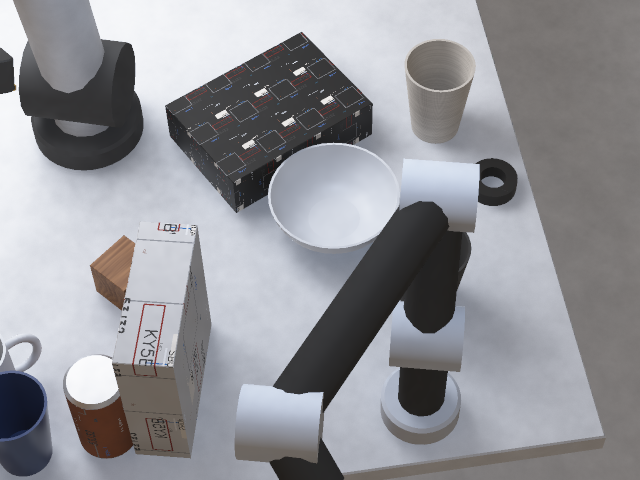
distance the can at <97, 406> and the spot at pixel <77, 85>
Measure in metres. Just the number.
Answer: 0.43
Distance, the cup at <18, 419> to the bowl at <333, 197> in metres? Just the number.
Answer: 0.47
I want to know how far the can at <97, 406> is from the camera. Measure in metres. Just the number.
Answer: 1.46
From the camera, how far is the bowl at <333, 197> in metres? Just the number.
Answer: 1.76
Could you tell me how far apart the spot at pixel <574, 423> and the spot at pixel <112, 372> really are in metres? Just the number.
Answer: 0.51
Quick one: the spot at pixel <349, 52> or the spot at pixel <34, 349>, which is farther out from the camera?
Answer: spot at pixel <349, 52>
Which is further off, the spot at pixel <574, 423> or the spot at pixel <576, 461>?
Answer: spot at pixel <576, 461>
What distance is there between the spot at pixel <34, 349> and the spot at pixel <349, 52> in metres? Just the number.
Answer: 0.61
